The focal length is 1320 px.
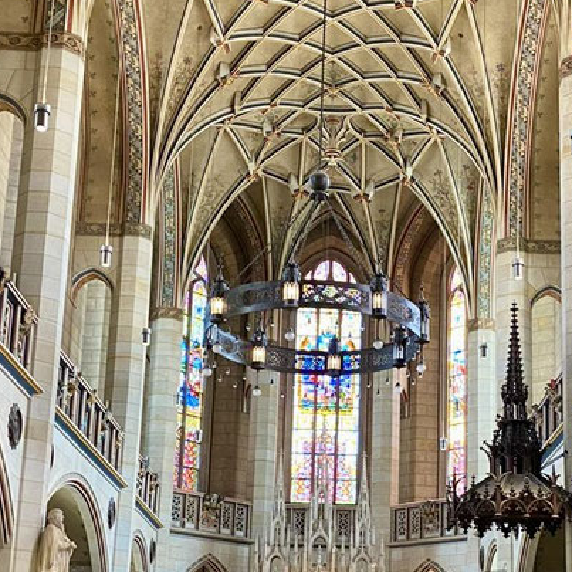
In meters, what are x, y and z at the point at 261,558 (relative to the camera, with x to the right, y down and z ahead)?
(-0.55, 6.30, 30.56)

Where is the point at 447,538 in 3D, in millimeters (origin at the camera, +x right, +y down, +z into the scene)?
(3739, 5847, 30244)

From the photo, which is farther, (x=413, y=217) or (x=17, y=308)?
(x=413, y=217)

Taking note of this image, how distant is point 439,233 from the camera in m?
34.1

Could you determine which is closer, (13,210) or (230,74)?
(13,210)

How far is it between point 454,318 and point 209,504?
307 inches

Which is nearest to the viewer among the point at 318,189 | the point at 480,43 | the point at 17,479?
the point at 17,479

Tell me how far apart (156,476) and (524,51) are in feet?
40.4

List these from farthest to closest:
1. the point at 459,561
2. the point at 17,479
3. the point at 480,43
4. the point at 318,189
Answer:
1. the point at 459,561
2. the point at 480,43
3. the point at 318,189
4. the point at 17,479

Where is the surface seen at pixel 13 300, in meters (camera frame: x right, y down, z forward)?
(-3.47, 0.18, 17.19)

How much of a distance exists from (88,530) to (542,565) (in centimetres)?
773

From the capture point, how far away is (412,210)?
33700 mm

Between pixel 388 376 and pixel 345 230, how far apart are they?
4.04 meters

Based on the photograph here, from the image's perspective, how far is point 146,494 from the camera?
28.2 m

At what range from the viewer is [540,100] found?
79.0 ft

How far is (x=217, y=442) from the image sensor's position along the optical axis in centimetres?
3411

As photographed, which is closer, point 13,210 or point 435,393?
point 13,210

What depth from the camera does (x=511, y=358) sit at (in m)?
19.0

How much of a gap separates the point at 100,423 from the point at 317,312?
12.8m

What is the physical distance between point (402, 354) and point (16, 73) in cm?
810

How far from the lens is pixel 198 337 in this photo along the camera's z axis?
33342 millimetres

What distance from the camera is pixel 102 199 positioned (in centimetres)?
2606

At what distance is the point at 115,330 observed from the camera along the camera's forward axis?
26430 mm
